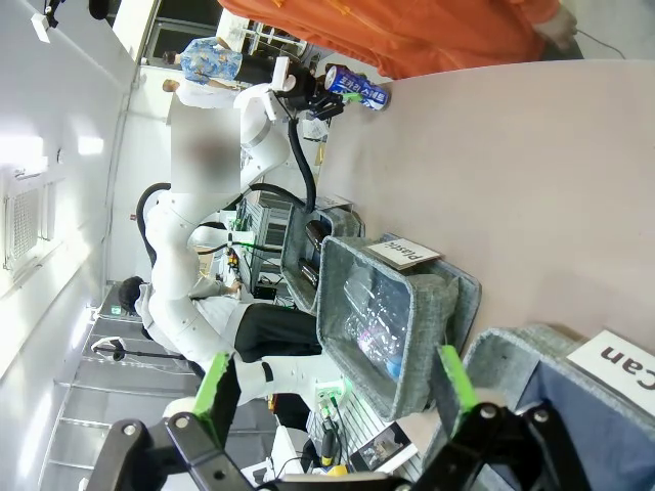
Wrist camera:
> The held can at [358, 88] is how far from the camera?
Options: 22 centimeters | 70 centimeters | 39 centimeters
70 centimeters
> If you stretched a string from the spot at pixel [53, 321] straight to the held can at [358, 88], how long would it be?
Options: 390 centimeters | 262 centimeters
390 centimeters
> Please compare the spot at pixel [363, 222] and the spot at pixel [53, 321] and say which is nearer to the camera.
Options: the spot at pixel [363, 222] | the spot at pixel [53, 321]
the spot at pixel [363, 222]
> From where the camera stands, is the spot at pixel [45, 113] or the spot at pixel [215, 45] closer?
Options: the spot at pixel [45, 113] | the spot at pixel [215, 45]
the spot at pixel [45, 113]
